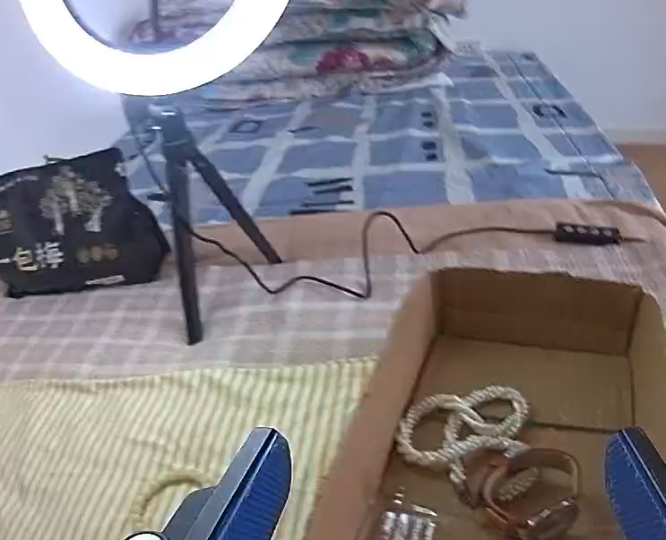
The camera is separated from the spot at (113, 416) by 16.2 inches.
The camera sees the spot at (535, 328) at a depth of 15.4 inches.
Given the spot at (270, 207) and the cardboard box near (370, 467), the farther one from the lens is the spot at (270, 207).
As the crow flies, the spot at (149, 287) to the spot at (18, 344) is 6.4 inches.
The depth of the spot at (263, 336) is 18.6 inches.
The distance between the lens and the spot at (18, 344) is 20.4 inches.
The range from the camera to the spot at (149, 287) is 22.6 inches.
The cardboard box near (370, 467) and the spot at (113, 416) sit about 8.9 inches from each other.
